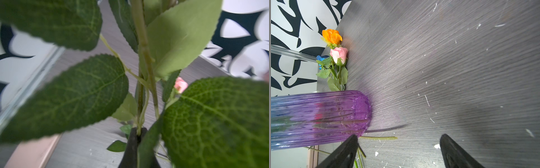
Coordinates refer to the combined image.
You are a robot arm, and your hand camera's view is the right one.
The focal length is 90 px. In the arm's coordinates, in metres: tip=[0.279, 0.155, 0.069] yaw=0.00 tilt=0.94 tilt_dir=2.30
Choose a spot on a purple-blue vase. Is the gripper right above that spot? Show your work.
Purple-blue vase: pixel (319, 116)
Going straight down, the gripper lands at: (425, 127)
Error right in the picture ≈ -0.147 m
Error up in the picture ≈ 0.012 m
Picture right, in the arm's axes = (cos(yaw), sin(yaw)) = (cos(0.00), sin(0.00)) = (1.000, 0.000)
Picture up, in the arm's axes = (-sin(yaw), cos(yaw)) = (0.000, 1.000)
Move = error right × picture right + error up × picture up = -0.147 × (1.000, 0.000) + 0.012 × (0.000, 1.000) = (-0.147, 0.012) m
Target = tip + move = (0.279, 0.155) + (-0.147, 0.012) = (0.132, 0.167) m
Length of the move = √((-0.147)² + 0.012²) = 0.147 m
Lined up (within 0.02 m)? 0.147 ≥ 0.02, so no
